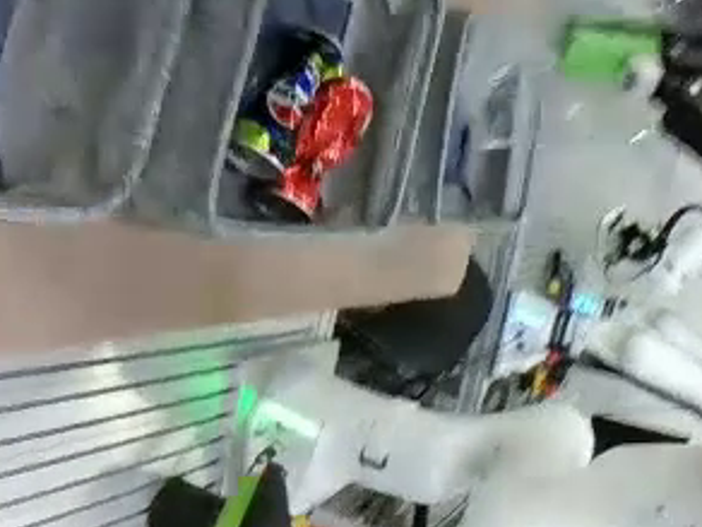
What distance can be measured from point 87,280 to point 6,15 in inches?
7.27

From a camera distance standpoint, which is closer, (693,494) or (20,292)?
(20,292)

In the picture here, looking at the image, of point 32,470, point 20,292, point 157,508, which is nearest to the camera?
point 20,292

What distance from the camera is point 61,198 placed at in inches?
16.60

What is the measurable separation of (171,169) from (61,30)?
11.0 cm

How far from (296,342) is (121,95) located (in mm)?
727

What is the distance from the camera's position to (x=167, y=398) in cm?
90.3

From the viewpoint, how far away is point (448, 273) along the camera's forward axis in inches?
45.74

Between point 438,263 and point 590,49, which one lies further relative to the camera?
point 438,263

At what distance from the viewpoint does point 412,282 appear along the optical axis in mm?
1058

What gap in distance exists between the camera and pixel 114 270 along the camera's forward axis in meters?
0.560

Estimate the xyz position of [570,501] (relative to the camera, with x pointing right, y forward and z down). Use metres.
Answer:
(0.225, 0.864, 0.250)

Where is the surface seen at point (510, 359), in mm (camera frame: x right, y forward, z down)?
(397, 2145, 242)

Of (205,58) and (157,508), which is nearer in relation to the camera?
(205,58)

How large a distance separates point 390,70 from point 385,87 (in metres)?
0.015

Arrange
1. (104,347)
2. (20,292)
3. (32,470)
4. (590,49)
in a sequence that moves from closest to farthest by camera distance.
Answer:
(590,49), (20,292), (32,470), (104,347)

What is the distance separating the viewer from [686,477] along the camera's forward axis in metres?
0.791

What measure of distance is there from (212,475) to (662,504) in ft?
1.719

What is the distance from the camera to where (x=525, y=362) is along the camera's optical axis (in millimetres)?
2169

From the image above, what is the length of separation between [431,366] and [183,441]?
0.850 meters

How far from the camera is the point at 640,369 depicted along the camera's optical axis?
2.110 m

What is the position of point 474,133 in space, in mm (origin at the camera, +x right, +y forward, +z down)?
(152, 1062, -161)

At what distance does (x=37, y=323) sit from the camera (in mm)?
506
